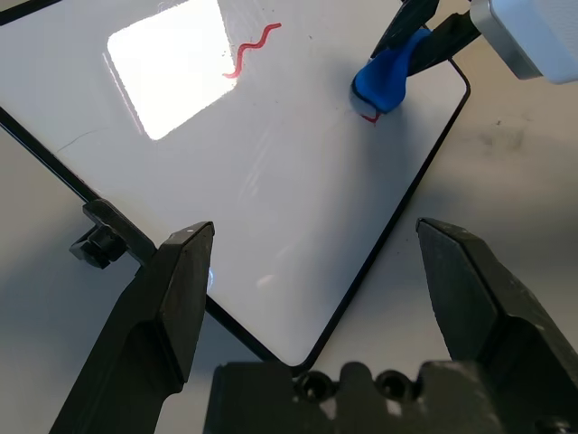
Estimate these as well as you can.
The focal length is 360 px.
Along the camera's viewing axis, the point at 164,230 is 82 millimetres out.
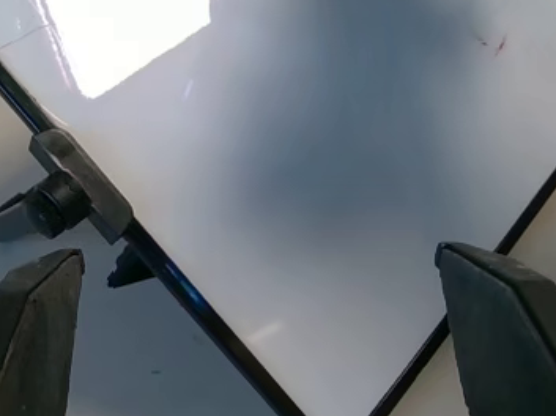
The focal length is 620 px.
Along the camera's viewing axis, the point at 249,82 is 102 millimetres out.
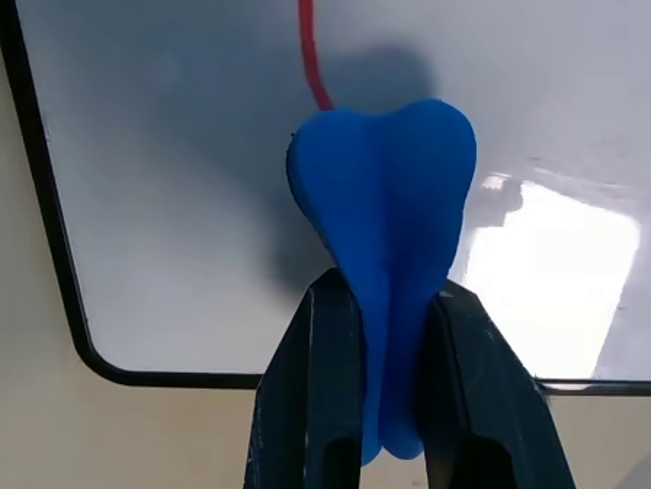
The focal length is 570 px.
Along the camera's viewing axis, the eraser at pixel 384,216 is 105 millimetres out.
